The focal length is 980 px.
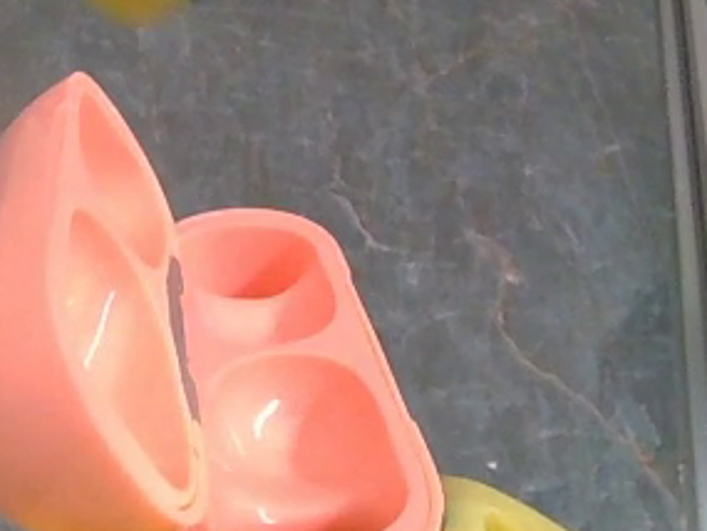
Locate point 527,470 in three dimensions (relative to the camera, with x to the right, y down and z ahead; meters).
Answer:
(0.067, 0.079, 0.389)

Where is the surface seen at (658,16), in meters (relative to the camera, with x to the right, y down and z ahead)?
(0.195, -0.160, 0.628)

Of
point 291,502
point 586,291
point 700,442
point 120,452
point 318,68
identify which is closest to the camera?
point 120,452

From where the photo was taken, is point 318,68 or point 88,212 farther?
point 318,68

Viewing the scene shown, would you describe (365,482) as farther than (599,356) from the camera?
No

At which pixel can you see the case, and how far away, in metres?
(293, 507), 0.082 metres

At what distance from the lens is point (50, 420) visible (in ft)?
0.20

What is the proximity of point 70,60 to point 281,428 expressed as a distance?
438mm

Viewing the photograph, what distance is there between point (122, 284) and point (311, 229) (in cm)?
3.5

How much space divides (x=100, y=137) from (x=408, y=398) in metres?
0.31

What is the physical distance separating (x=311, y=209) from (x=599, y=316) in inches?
5.43

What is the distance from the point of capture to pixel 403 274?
0.44 metres

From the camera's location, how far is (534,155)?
1.661 feet

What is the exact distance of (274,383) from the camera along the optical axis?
0.09m

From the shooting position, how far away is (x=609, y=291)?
456mm

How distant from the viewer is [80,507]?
0.06 meters

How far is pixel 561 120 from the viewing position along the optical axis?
52.9 centimetres

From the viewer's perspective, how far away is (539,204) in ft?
1.59
